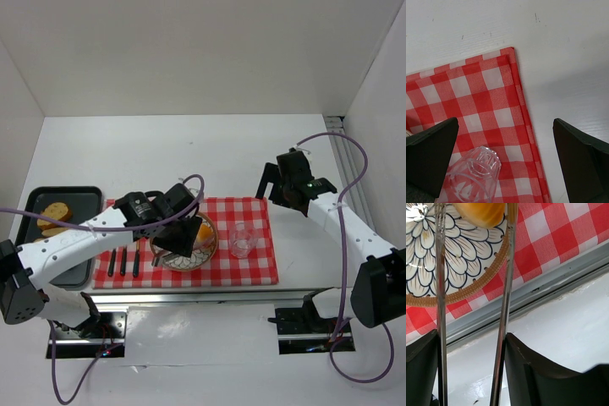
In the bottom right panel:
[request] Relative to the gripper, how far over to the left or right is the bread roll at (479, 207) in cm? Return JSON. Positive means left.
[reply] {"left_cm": -0.5}
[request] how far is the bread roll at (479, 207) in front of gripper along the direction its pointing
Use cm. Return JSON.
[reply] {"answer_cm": 11.6}
